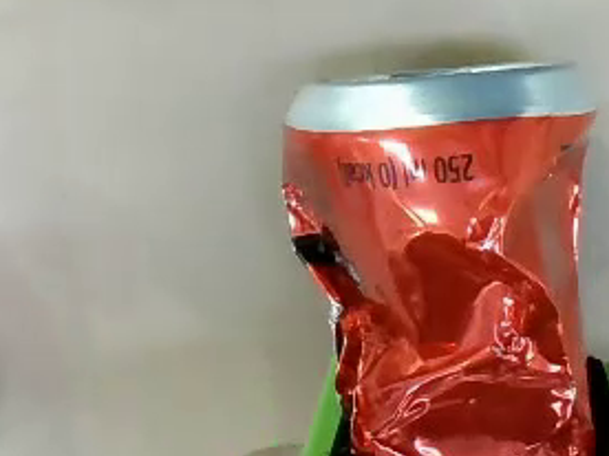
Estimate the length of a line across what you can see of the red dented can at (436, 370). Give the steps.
Physical size ≈ 3.8 cm
Endpoints: (339, 372), (584, 368)
Size in pixels = √((584 - 339)² + (372 - 368)²) = 245 px
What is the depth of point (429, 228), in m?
0.111
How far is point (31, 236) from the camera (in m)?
0.155
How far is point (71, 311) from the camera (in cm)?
15.8
